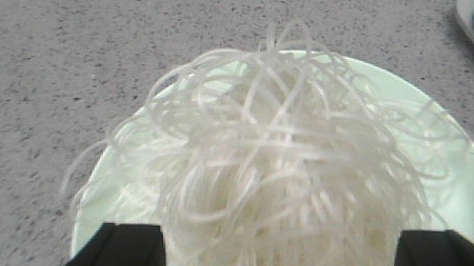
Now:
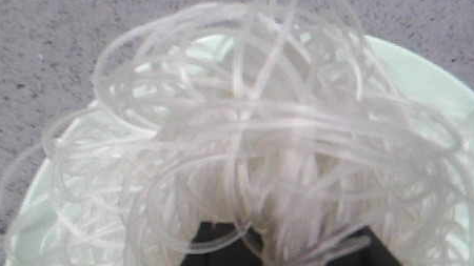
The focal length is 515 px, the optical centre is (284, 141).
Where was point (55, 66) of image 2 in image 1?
[104, 84]
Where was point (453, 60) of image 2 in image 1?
[422, 78]
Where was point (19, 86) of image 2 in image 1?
[76, 99]
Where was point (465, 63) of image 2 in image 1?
[432, 80]
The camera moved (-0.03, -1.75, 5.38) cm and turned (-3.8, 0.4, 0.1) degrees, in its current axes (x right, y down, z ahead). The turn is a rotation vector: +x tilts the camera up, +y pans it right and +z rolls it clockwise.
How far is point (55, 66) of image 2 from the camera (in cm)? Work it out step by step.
In image 1: (104, 84)
Lens distortion: small
Without the rotation = (104, 84) rotated by (3.8, -0.4, -0.1) degrees = (98, 49)
Shift in x = 98 − 55 = 43 px
Pixels from centre = 98 − 284 = -186 px
Depth = (focal length × move right − pixels from centre × move ahead) ÷ shift = (515 × (-0.03) − (-186) × 5.38) ÷ 43 = (-15.45 − (-1000.68)) ÷ 43 = 985.23 ÷ 43 = 22.9 cm
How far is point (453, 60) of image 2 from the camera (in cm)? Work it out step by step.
In image 1: (422, 78)
Lens distortion: small
Without the rotation = (422, 78) rotated by (3.8, -0.4, -0.1) degrees = (419, 43)
Shift in x = 419 − 453 = -34 px
Pixels from centre = 419 − 284 = 135 px
Depth = (focal length × move right − pixels from centre × move ahead) ÷ shift = (515 × (-0.03) − 135 × 5.38) ÷ (-34) = (-15.45 − 726.3) ÷ (-34) = -741.75 ÷ (-34) = 21.8 cm
